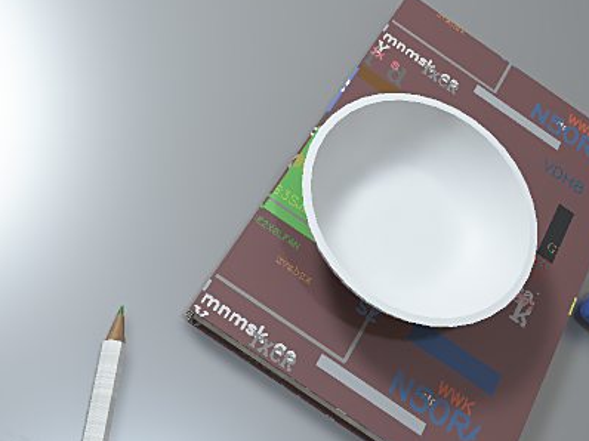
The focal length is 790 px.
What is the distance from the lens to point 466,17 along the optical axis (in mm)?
374

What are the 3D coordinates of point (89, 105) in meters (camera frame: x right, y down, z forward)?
(-0.076, -0.043, 0.294)

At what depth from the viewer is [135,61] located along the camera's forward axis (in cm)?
30.8

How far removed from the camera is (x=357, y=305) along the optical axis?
0.28 m

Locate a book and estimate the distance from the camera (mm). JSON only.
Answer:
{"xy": [395, 366], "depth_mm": 275}

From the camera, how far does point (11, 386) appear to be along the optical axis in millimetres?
244

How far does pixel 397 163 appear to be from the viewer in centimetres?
30.5

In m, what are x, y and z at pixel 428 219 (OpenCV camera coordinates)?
(0.051, 0.000, 0.300)

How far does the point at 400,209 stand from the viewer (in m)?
0.30

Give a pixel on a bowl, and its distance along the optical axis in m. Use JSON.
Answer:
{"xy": [419, 210], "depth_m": 0.301}

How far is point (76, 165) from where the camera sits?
0.28 m

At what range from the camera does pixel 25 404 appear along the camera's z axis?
0.24m
